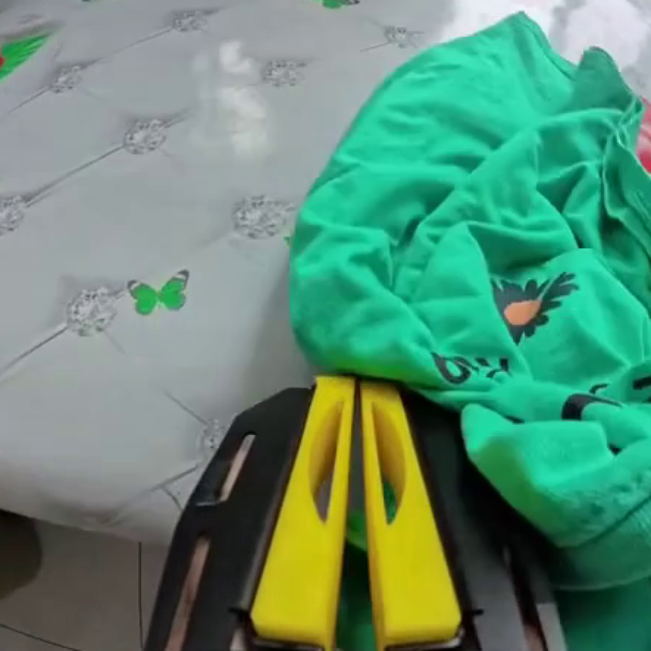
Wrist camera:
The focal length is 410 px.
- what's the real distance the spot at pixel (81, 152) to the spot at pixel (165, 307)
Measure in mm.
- 154 millimetres
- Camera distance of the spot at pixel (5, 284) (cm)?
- 23.7 centimetres
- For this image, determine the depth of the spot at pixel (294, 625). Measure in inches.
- 2.2 inches
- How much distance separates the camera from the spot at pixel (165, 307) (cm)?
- 23.9 centimetres
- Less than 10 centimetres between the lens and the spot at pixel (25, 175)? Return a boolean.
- false
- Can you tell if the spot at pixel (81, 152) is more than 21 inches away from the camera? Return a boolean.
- false
